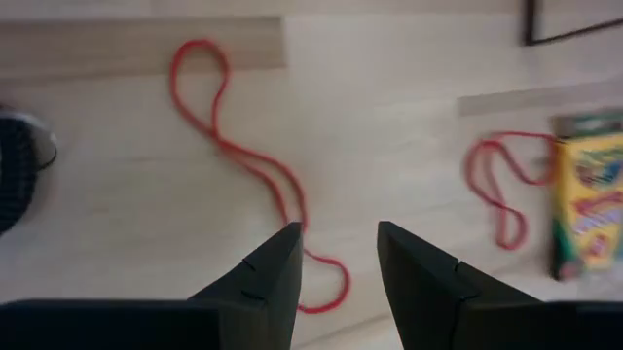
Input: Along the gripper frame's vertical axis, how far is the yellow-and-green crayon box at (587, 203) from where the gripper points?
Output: Down: 33 millimetres.
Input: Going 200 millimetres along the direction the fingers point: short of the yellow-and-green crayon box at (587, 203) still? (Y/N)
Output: N.
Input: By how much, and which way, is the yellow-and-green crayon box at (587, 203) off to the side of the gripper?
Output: Right: 175 millimetres.
